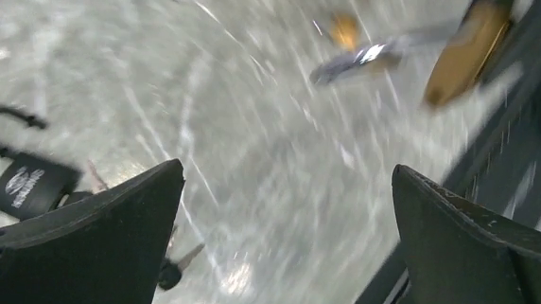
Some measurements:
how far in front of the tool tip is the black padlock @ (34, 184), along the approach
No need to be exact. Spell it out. seventy-seven millimetres
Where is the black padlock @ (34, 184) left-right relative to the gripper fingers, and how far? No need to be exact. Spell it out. left two hundred twenty-one millimetres
